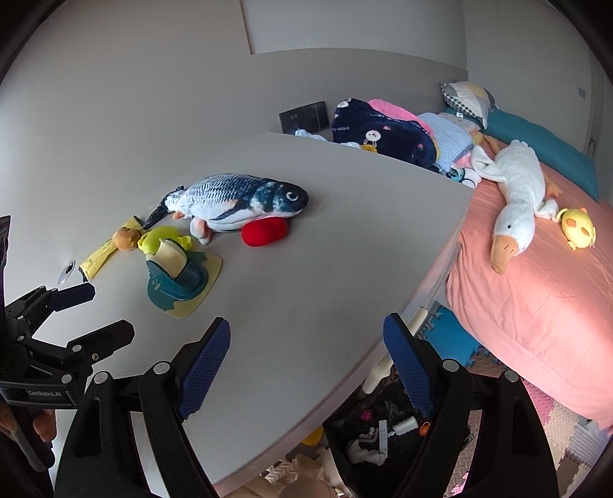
A string stretched from the black trash bag at pixel x=383, y=441 to pixel x=140, y=193 would measure 97.6 cm.
The depth of pixel x=140, y=193 is 39.4 cm.
The distance of pixel x=356, y=306 from pixel x=240, y=86 is about 53.0 cm.
The camera is separated from the black trash bag at pixel x=383, y=441 by 57.5 cm.
Pixel x=336, y=282 has a depth from the camera of 19.9 cm.
The estimated depth of pixel x=356, y=306 from the camera is 18.2 cm.
